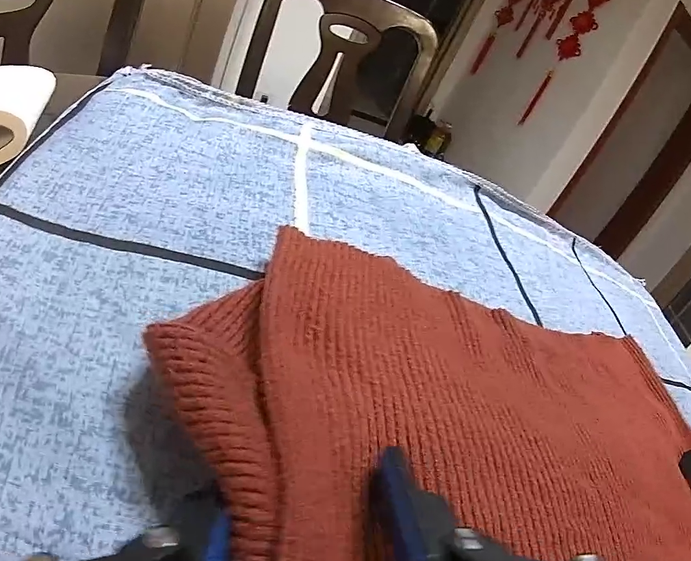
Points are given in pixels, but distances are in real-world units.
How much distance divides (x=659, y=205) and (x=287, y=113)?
3050mm

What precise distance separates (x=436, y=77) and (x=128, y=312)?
11.957 ft

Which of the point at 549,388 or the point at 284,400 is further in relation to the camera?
the point at 549,388

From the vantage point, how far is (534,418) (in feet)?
0.545

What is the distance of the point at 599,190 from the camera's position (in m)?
2.556

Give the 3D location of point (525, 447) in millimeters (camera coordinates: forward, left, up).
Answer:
(148, -73, -64)

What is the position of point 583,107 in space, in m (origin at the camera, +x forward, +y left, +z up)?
(1.905, -1.304, 0.993)

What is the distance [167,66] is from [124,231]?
0.784 m

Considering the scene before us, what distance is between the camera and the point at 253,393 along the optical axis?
11.7 cm

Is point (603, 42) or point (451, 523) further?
point (603, 42)

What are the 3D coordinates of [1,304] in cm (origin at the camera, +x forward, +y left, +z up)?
(11.3, 12.1, -0.3)

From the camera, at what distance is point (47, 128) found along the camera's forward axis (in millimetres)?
202

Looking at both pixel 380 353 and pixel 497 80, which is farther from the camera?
pixel 497 80

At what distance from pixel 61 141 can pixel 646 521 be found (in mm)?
371

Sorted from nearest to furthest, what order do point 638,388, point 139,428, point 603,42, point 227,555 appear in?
point 227,555 → point 139,428 → point 638,388 → point 603,42

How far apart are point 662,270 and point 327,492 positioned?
3175 mm

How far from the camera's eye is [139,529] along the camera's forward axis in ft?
0.289

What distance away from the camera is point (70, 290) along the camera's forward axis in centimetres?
13.2

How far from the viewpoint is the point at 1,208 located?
5.53 inches

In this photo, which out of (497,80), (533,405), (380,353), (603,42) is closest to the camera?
(380,353)

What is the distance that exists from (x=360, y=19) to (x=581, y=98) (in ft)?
5.693

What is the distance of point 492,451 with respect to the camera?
0.139m

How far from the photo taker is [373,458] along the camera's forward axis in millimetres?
116
